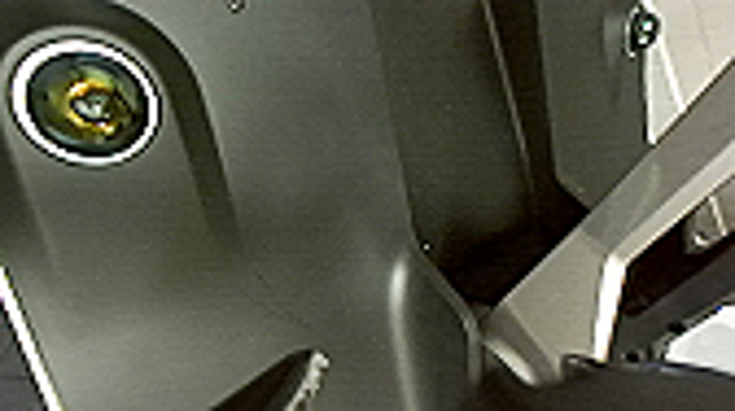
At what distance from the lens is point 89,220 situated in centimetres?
18.0

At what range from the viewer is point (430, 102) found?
0.346 metres

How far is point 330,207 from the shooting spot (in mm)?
253

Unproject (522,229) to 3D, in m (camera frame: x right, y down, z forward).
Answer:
(0.163, 0.014, 0.399)

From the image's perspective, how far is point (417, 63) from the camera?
34.3 centimetres

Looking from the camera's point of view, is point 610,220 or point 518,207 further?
point 518,207

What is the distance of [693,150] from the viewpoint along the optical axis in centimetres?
17.0

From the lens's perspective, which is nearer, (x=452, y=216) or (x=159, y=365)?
(x=159, y=365)

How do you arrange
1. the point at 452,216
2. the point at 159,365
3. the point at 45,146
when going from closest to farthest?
the point at 45,146
the point at 159,365
the point at 452,216

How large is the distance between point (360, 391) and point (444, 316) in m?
0.077

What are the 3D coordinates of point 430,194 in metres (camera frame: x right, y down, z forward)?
(0.059, -0.018, 0.336)

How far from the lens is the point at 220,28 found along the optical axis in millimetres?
210

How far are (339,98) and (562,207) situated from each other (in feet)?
0.876

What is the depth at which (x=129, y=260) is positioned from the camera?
191 millimetres

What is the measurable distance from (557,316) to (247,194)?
0.643 feet

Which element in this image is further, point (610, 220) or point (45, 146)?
point (610, 220)

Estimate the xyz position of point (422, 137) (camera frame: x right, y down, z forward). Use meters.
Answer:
(0.052, -0.067, 0.337)

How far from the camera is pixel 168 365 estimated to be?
20.5 centimetres

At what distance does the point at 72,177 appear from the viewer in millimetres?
174

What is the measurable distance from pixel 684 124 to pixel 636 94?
366 millimetres

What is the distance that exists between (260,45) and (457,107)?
0.659 feet

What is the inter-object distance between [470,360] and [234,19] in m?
0.257

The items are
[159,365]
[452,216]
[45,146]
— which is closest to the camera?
[45,146]
